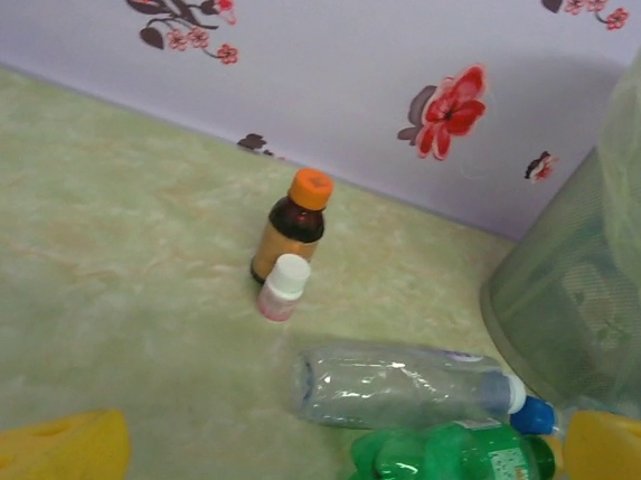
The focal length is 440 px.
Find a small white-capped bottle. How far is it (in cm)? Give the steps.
Pixel: (282, 289)
Endpoints: (267, 278), (300, 296)
Apparent span = sqrt((300 - 267)^2 + (296 - 278)^2) = 38 px
Physical span: about 2.7 cm
Depth = focal length * physical span / apparent span = 440 * 2.7 / 38 = 31.3 cm
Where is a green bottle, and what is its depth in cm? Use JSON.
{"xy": [446, 476], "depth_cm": 24.1}
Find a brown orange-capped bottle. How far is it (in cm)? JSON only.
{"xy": [293, 224], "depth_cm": 31.6}
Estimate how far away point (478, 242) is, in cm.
56.7
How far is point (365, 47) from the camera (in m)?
0.461
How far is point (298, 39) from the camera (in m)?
0.450
